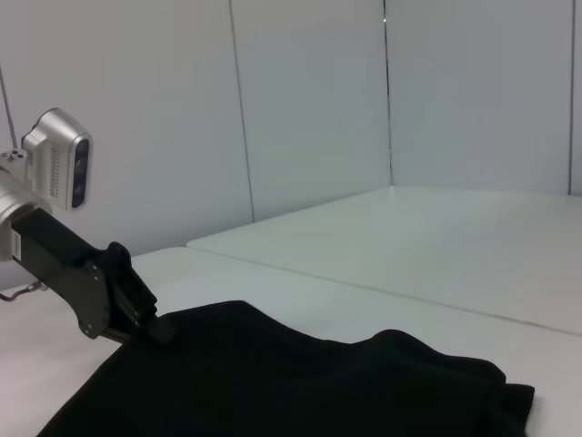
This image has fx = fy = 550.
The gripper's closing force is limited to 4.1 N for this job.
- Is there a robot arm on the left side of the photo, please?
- Yes, there is.
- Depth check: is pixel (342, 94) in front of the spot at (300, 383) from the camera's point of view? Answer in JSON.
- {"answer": false}
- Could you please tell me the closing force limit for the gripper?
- The gripper's closing force is limited to 4.1 N.
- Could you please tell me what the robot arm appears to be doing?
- Handling a piece of dark fabric
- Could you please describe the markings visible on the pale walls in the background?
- Thin, dark, mostly vertical seam lines
